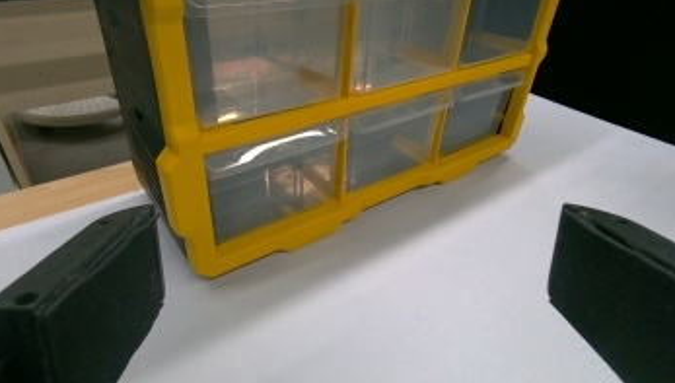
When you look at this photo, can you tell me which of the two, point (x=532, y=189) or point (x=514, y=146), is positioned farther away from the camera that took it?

point (x=514, y=146)

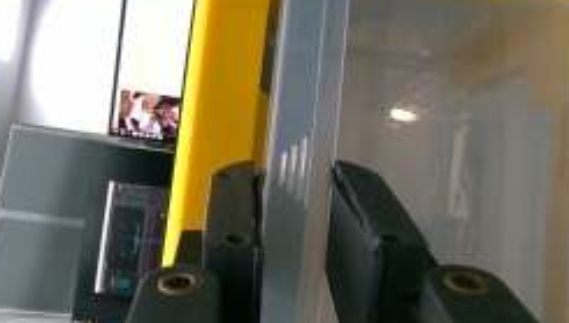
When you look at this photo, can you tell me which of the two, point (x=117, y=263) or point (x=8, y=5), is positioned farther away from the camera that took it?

point (x=8, y=5)

